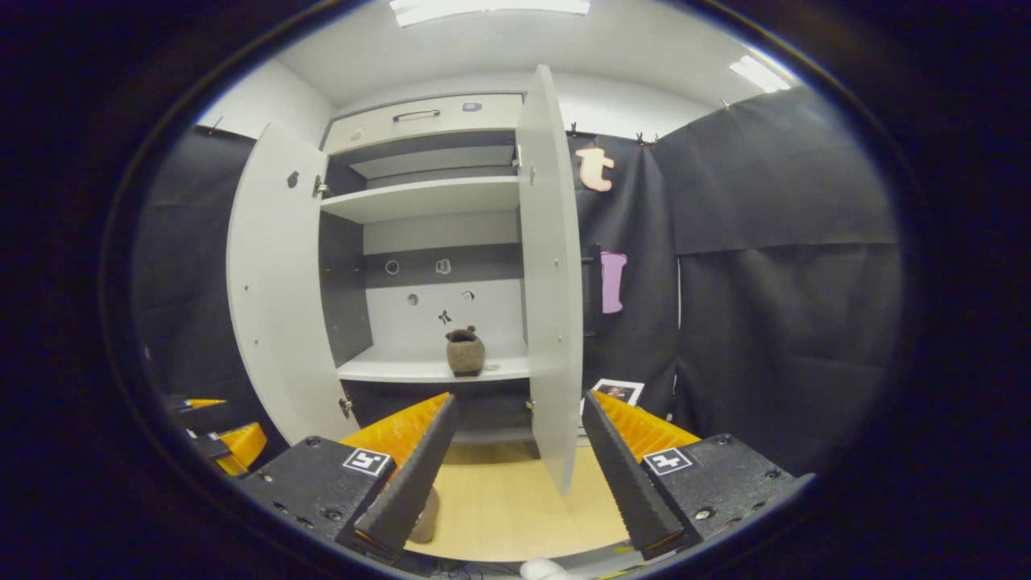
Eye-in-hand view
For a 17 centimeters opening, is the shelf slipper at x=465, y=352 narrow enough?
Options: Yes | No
Yes
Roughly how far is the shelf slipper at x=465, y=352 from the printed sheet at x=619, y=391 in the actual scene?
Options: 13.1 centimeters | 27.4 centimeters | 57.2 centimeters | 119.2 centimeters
57.2 centimeters
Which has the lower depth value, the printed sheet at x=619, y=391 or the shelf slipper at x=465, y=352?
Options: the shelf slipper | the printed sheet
the shelf slipper
